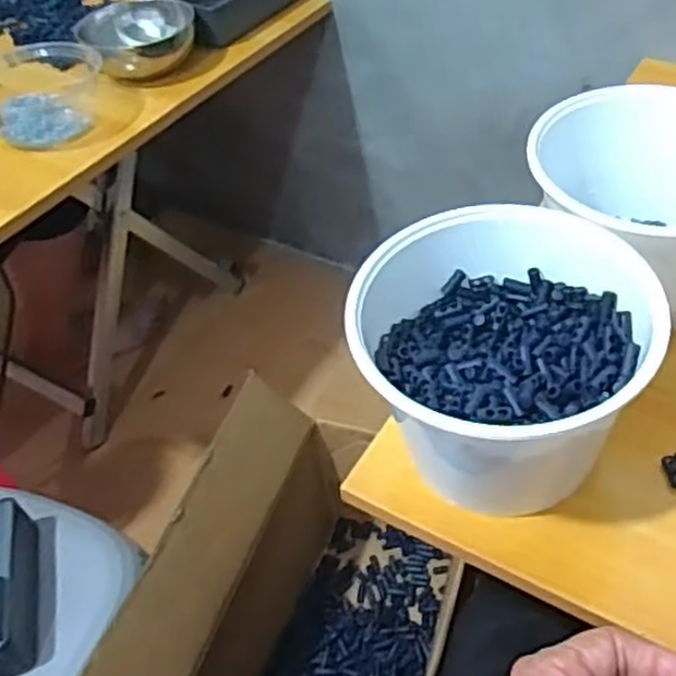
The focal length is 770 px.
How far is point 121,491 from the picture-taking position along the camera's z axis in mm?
1125

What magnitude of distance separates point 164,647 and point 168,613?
0.088ft

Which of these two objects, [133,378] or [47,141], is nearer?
[47,141]

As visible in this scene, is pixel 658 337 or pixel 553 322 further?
pixel 553 322

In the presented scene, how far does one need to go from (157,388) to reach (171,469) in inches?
5.29

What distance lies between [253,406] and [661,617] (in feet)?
1.600

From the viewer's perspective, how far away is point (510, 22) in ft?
2.782

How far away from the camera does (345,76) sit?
1069 millimetres

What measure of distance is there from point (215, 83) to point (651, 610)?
713mm

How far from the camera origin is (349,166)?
118.4cm

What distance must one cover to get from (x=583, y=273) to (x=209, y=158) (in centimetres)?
110.2

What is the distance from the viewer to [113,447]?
1.153 m

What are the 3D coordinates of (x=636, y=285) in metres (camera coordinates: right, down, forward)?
(0.169, -0.030, 0.417)

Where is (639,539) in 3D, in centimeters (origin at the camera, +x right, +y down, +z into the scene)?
(17.1, 11.3, 43.1)

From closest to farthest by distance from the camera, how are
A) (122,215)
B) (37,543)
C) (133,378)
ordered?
(37,543), (122,215), (133,378)

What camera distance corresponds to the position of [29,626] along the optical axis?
67.5 cm

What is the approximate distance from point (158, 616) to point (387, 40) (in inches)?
27.06

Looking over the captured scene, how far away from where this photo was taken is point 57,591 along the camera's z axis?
2.267ft

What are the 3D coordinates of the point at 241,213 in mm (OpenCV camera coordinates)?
(-185, -248, 1524)

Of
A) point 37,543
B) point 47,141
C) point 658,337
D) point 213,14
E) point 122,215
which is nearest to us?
point 658,337

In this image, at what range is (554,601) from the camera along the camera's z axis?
41.8 centimetres

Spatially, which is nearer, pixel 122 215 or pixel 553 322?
pixel 553 322

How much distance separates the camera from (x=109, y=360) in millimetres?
1142
